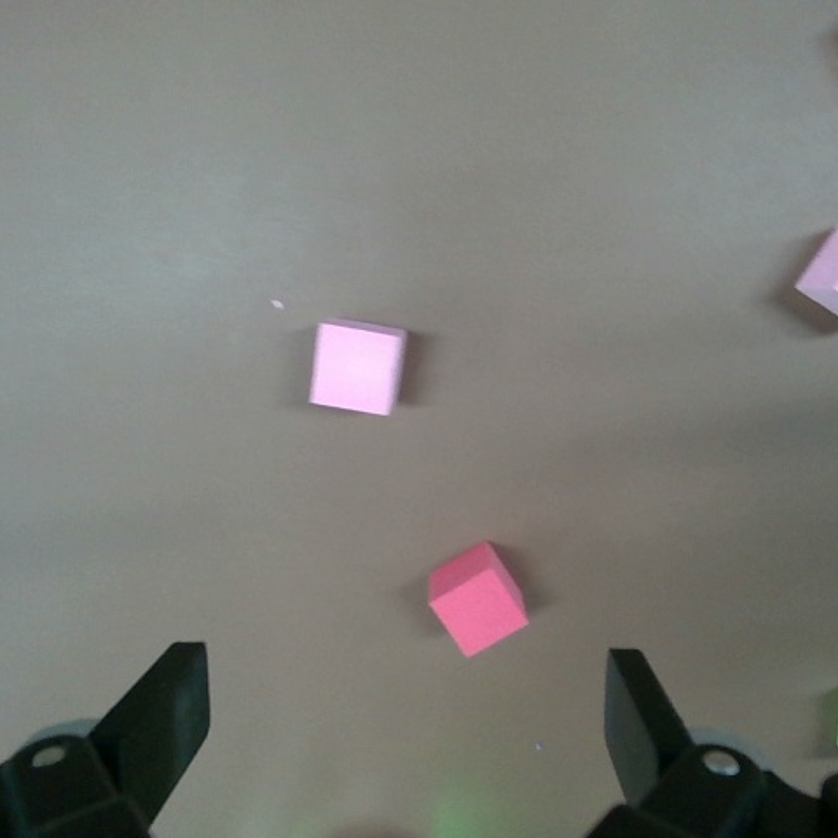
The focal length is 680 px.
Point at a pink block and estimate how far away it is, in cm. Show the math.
Pixel: (473, 592)
Endpoints: (453, 561), (500, 640)
Span in the image = sqrt((500 - 453)**2 + (640 - 561)**2) = 92 px
Physical span ~ 7.8 cm
Distance = focal length * physical span / span in the image = 680 * 7.8 / 92 = 57.7 cm
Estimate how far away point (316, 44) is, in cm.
52.0
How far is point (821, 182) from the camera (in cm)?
54.1
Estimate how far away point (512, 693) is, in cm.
64.1
